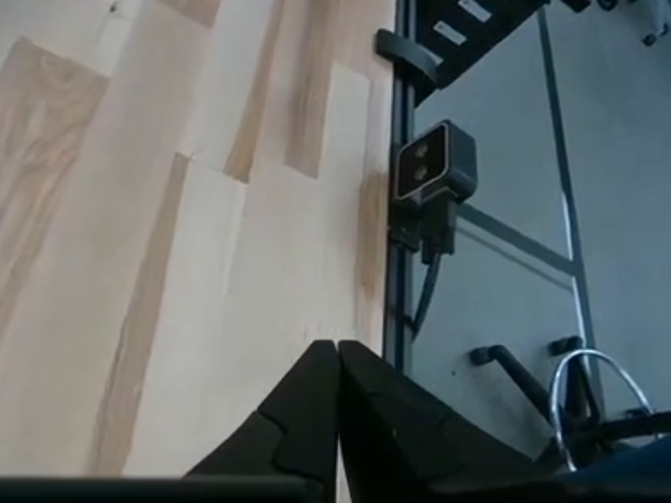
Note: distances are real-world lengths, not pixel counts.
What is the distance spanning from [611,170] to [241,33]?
244.1 cm

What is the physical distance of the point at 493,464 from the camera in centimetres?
6.1

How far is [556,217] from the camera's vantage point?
2069 millimetres

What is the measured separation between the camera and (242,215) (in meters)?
0.302

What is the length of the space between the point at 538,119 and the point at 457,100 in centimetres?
45.8

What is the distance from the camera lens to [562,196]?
2150 mm

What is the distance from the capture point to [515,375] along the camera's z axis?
1525 millimetres

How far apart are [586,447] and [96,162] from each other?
5.019ft

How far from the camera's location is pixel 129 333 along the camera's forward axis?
238mm

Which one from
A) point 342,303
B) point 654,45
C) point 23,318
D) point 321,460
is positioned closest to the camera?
point 321,460

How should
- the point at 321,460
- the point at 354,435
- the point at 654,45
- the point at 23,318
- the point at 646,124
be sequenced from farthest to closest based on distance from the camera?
the point at 654,45 → the point at 646,124 → the point at 23,318 → the point at 354,435 → the point at 321,460

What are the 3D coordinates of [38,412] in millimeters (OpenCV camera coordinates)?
(-116, 63, 205)

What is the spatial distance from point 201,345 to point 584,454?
1.486 m

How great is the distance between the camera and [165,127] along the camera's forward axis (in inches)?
11.69

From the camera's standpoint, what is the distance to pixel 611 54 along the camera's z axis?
10.003 feet

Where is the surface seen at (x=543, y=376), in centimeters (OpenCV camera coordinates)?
(60.2, 36.7, 165.9)

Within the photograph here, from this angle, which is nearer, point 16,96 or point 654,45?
point 16,96

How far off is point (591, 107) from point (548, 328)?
1.327 meters

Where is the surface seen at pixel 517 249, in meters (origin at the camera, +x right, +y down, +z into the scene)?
(0.584, -0.004, 1.855)

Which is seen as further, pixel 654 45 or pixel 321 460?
pixel 654 45

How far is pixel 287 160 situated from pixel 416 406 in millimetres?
277

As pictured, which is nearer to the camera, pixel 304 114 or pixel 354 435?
pixel 354 435

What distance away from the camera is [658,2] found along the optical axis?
3266mm
